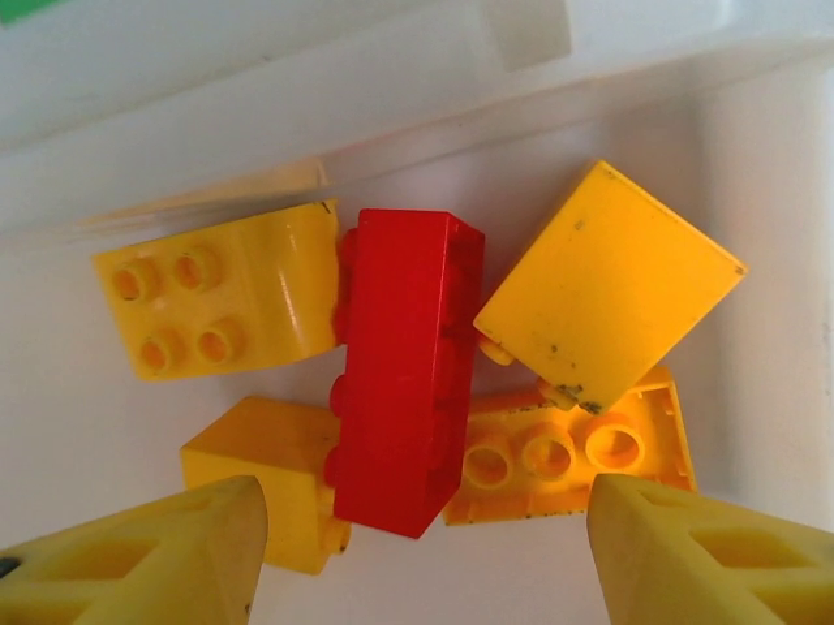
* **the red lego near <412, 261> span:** 6.2 centimetres
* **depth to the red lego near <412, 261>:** 9.7 centimetres
